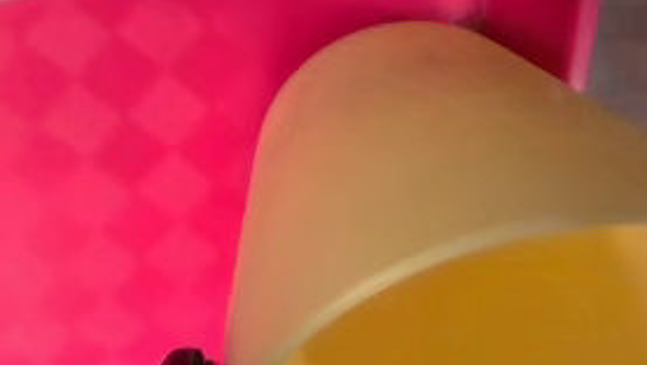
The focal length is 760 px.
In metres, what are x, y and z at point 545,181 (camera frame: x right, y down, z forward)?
(0.022, 0.000, 0.079)

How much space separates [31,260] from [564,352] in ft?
0.347

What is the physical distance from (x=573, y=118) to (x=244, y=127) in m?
0.073

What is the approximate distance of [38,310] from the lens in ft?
0.542

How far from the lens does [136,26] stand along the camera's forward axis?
0.454 ft

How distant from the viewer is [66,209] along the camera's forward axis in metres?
0.154

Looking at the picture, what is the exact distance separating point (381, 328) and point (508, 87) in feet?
0.177

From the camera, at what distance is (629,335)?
132 mm

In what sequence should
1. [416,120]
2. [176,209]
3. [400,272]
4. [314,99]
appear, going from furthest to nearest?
1. [176,209]
2. [314,99]
3. [416,120]
4. [400,272]

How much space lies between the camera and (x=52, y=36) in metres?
0.135

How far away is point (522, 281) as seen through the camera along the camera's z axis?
5.73 inches

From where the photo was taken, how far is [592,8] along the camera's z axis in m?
0.141

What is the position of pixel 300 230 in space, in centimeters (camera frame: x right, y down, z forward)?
(-0.3, 0.6, 9.1)

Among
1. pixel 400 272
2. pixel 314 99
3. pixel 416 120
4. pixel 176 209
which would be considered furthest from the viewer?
pixel 176 209

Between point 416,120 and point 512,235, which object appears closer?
point 512,235

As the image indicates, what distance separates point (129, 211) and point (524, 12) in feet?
0.291

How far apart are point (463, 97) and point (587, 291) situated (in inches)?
2.09

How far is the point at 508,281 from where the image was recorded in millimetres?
146

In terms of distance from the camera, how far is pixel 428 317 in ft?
0.475

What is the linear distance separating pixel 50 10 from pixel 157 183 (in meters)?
0.042

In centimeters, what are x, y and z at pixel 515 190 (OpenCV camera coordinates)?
(1.8, 0.1, 7.7)

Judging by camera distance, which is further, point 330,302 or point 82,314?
point 82,314

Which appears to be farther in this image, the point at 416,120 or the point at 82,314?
the point at 82,314
